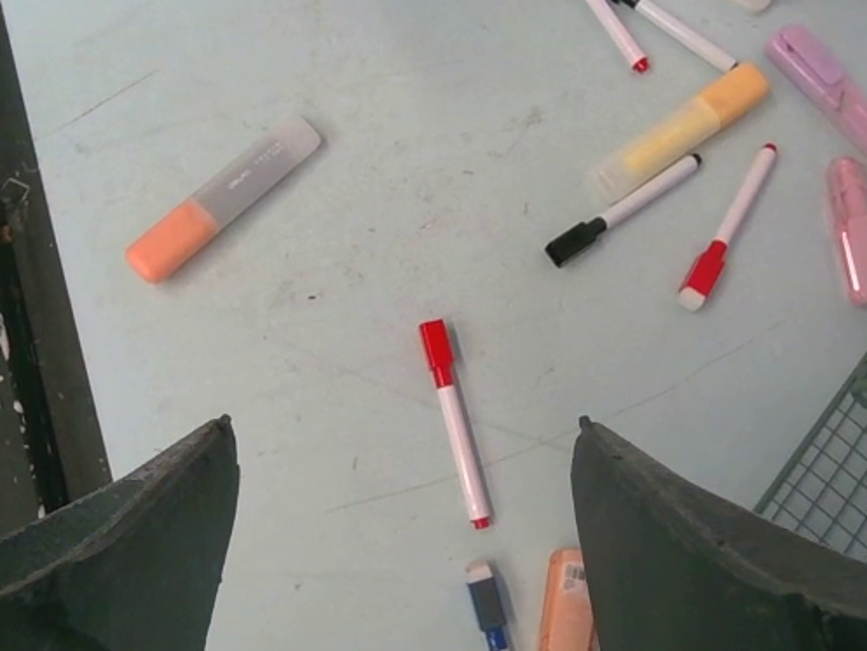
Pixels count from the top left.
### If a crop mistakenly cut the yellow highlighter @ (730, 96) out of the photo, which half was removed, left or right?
right

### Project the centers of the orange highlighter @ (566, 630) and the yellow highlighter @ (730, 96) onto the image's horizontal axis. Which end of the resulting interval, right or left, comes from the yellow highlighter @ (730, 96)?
right

